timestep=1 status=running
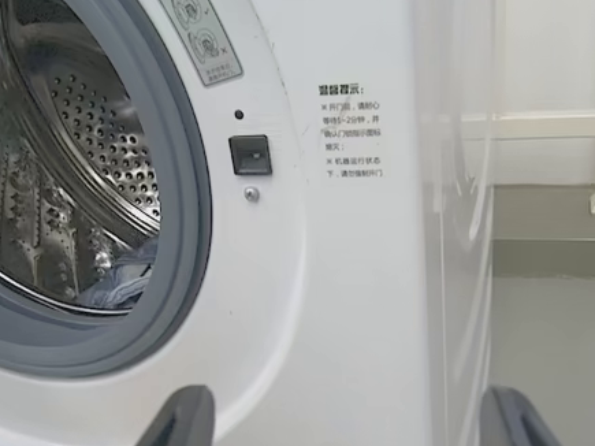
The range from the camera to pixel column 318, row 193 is 33.4 cm.
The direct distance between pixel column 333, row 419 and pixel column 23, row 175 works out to 46.8 cm.
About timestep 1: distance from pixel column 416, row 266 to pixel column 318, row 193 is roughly 6.1 cm
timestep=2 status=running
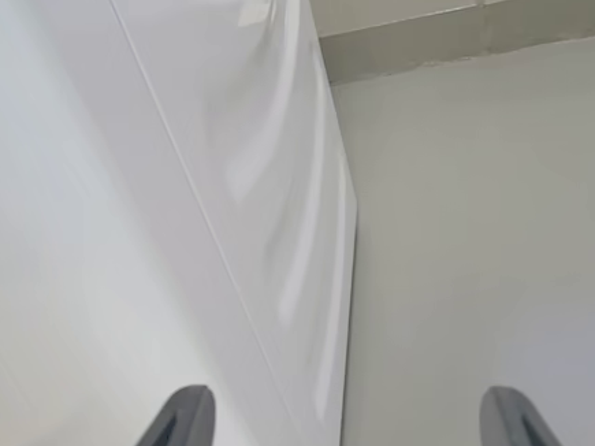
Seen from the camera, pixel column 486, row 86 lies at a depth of 87.3 cm.
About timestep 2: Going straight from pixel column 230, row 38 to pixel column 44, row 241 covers 15.3 cm.
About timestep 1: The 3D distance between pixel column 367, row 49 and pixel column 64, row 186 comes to 50.9 cm.
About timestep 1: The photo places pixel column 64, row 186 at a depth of 72.5 cm.
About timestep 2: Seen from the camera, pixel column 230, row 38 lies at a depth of 34.1 cm.
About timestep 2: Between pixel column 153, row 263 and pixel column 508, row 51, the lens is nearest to pixel column 153, row 263.
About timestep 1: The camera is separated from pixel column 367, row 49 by 29.9 cm.
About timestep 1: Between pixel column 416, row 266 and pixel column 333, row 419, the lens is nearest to pixel column 416, row 266.
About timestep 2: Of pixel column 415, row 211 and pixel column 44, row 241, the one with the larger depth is pixel column 415, row 211.
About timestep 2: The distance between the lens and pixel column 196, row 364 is 26.9 cm.
